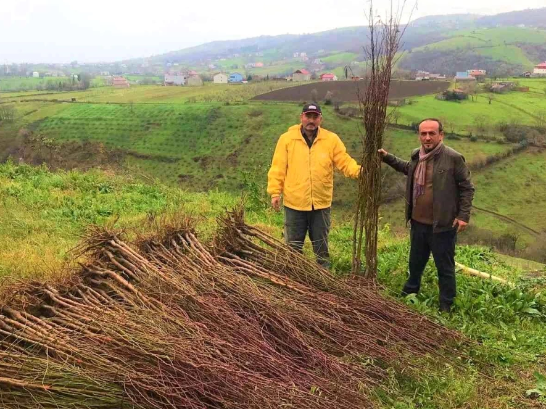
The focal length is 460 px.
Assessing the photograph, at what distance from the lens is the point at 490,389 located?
3119 mm

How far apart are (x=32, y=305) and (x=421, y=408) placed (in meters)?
3.02

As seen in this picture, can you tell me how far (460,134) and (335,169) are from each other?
39336 millimetres

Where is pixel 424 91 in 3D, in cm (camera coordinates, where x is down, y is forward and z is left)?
(-1243, 5094, -1668)

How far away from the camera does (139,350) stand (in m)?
2.86

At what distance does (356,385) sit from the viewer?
9.84 ft

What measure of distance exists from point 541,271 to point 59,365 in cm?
579

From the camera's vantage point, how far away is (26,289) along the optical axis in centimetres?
367

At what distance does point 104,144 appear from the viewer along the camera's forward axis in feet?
146

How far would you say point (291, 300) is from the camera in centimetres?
366

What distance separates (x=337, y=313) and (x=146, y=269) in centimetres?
166

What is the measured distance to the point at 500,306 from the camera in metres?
4.24

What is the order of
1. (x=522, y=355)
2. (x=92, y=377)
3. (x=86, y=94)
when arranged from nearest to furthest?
(x=92, y=377), (x=522, y=355), (x=86, y=94)

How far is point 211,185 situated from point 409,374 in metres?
32.3

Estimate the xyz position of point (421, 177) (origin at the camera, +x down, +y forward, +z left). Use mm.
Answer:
(-240, 4178, -1351)

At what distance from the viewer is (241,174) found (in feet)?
31.5

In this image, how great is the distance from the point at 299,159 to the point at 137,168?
8851mm

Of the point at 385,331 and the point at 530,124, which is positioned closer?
the point at 385,331

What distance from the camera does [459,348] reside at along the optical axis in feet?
11.9

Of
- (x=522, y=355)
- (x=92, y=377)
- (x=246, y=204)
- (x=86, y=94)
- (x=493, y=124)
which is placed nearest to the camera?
(x=92, y=377)

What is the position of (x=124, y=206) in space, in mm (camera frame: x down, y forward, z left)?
(37, 8161, 2660)

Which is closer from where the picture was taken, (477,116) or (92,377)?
(92,377)

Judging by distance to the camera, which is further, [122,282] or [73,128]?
[73,128]
